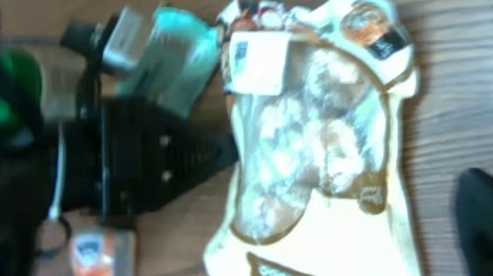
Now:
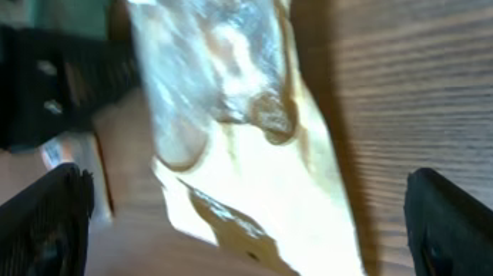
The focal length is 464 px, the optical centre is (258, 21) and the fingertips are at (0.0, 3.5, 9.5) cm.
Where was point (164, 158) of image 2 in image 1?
[248, 238]
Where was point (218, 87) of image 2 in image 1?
[322, 165]
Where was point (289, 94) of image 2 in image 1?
[385, 175]
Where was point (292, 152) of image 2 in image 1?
[383, 220]
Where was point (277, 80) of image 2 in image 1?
[373, 164]
